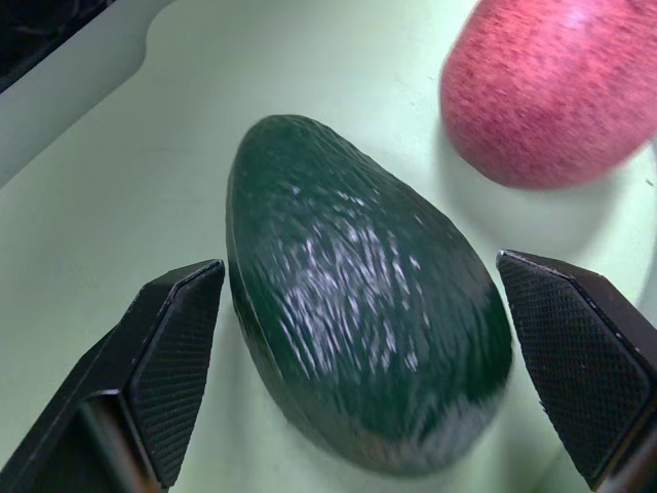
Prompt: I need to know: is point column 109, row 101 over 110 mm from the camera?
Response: yes

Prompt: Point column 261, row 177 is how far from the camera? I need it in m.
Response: 0.094 m

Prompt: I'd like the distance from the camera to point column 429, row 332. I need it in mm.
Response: 73 mm

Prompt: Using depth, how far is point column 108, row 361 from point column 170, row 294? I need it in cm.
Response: 1.6 cm

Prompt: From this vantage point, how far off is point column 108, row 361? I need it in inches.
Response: 2.4 in

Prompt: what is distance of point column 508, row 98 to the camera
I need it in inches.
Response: 3.6 in

